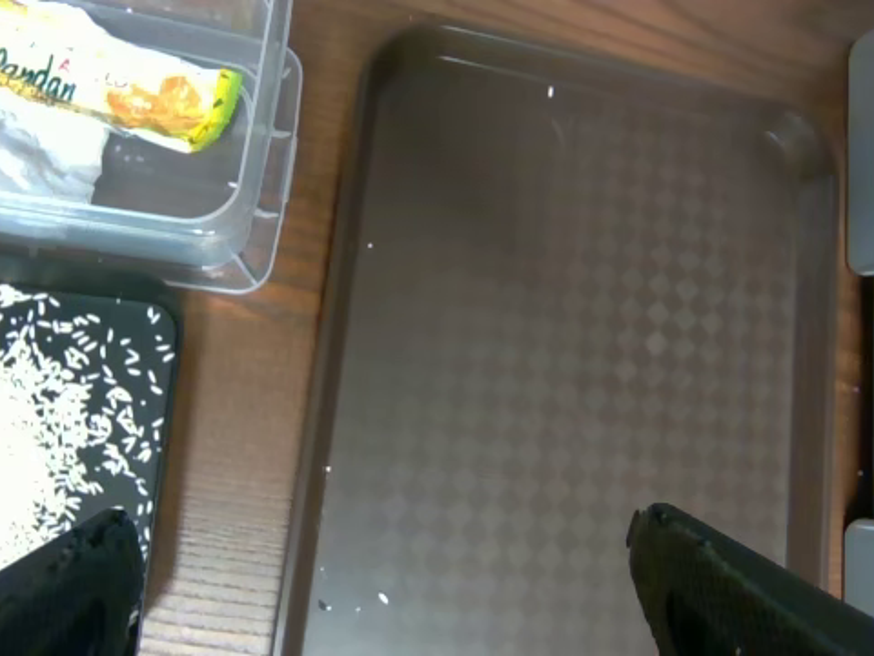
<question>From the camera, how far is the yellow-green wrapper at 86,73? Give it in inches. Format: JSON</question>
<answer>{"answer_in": 11.5}</answer>
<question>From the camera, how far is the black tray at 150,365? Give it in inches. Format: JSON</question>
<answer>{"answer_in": 11.8}</answer>
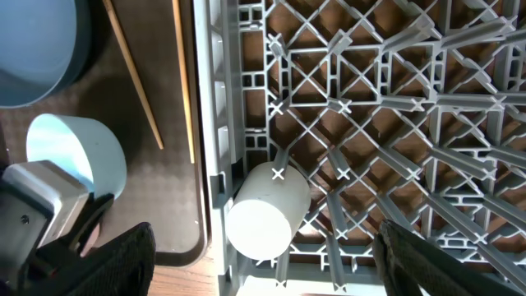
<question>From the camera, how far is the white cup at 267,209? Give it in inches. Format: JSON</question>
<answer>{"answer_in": 8.9}</answer>
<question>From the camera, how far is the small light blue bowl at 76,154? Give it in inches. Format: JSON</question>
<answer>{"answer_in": 10.3}</answer>
